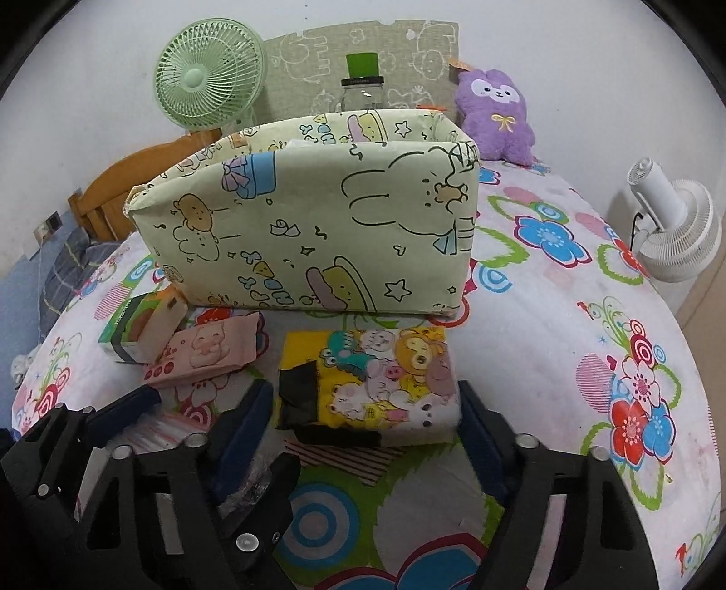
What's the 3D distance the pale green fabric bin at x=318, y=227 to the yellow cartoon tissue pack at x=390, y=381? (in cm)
About 7.5 centimeters apart.
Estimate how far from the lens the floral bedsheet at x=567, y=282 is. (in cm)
About 17.0 centimeters from the camera.
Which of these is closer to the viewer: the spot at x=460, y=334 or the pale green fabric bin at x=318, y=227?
Pretty sure it's the pale green fabric bin at x=318, y=227.
